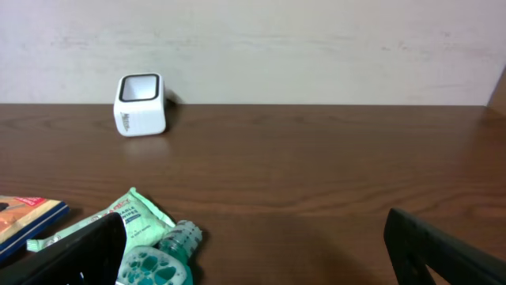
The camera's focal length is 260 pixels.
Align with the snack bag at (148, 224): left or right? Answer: left
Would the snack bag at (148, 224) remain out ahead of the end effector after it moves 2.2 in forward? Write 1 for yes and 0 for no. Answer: 1
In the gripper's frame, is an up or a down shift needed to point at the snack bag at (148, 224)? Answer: down
